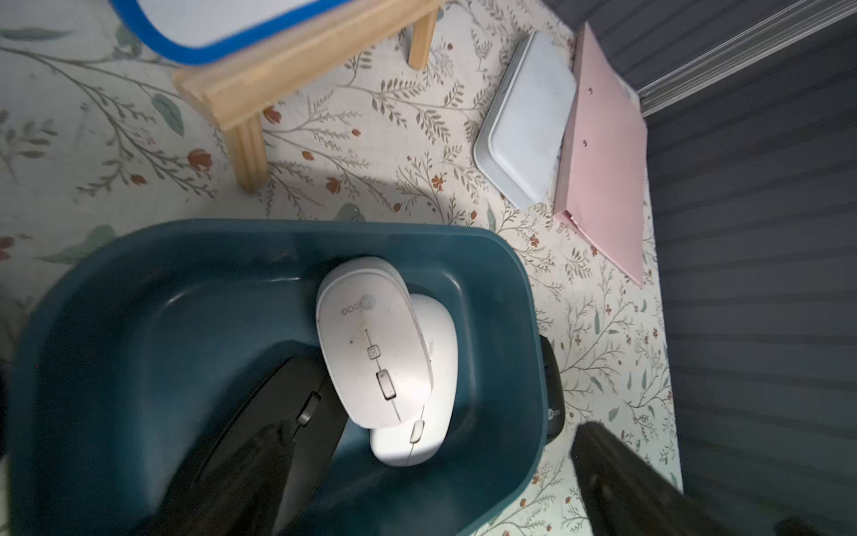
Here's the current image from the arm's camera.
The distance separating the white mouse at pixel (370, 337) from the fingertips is 0.080m.
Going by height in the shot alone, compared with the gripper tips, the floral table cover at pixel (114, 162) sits higher.
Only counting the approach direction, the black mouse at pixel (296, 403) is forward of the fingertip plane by 0.053m.
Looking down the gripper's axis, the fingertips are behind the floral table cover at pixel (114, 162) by 0.098m.
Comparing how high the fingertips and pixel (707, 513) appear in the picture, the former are higher.
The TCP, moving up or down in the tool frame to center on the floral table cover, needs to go 0.064m up.
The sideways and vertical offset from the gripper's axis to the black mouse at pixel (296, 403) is 0.072m left and 0.047m down.
